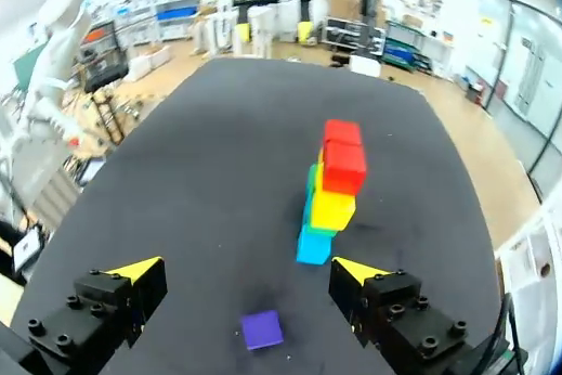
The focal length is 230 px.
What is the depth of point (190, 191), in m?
0.29
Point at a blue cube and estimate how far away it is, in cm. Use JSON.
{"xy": [312, 245], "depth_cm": 21.2}
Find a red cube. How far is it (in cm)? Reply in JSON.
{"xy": [343, 160], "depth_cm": 16.1}
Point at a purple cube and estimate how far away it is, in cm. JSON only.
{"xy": [262, 332], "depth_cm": 15.6}
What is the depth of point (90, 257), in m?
0.23
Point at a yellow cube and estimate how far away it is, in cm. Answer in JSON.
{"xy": [331, 207], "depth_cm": 17.3}
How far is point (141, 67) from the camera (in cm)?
252.1
